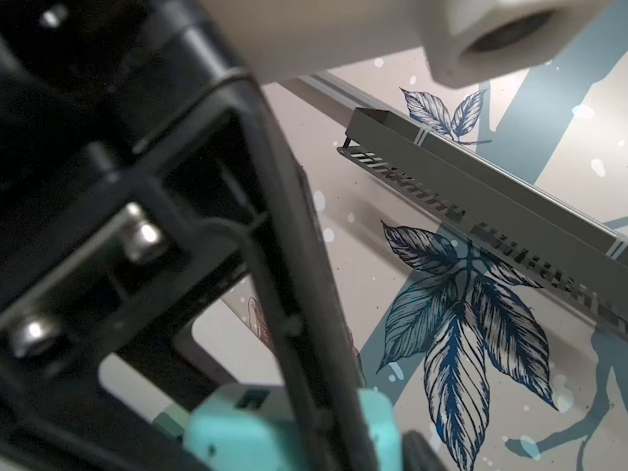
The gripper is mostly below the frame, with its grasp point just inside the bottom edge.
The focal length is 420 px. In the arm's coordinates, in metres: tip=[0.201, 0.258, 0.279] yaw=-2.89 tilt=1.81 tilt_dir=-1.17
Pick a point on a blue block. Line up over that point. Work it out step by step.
Blue block: pixel (241, 433)
Spot straight below the gripper: (294, 452)
Offset right in the picture ≈ -0.017 m
Offset up in the picture ≈ -0.012 m, after correcting for the viewing angle (in raw pixels, the point is above the landing spot)
Picture right, in the arm's axes = (cos(yaw), sin(yaw)) = (cos(-2.89), sin(-2.89)) = (-0.969, -0.249)
Picture up, in the arm's axes = (-sin(yaw), cos(yaw)) = (0.249, -0.969)
Move = offset right × picture right + offset up × picture up = -0.017 × (-0.969, -0.249) + (-0.012) × (0.249, -0.969) = (0.013, 0.016) m
Goal = tip + move = (0.201, 0.258) + (0.013, 0.016) = (0.214, 0.274) m
Length of the move = √(0.013² + 0.016²) = 0.021 m
Already lined up (within 0.02 m)? 0.021 ≥ 0.02, so no
